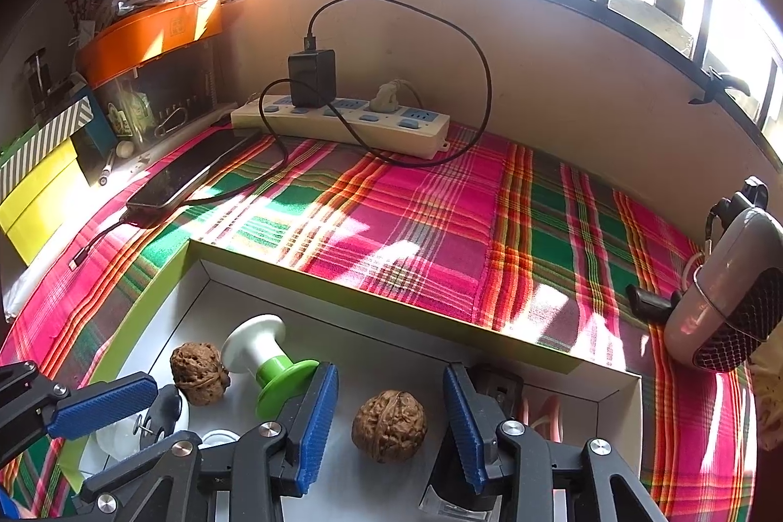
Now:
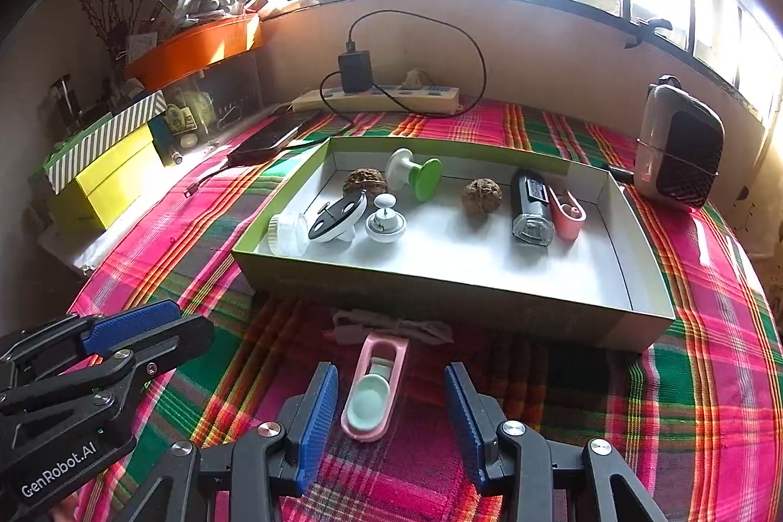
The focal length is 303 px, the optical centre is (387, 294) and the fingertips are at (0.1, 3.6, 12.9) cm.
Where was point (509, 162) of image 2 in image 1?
[465, 342]
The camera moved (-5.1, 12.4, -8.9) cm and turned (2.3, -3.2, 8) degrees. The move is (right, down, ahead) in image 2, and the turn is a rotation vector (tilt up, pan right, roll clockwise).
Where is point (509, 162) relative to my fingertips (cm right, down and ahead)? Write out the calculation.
Match in image 1: (465, 342)
Lens distortion: too large to triangulate
Estimated depth: about 20.9 cm
Right of the camera: about 9.6 cm
Down from the camera: about -10.4 cm
Offset = (right, down, depth) - fingertips = (9.6, -10.4, 20.9) - (0.1, 3.6, 12.9) = (9.5, -14.0, 8.0) cm
Is that point where the fingertips would close? no
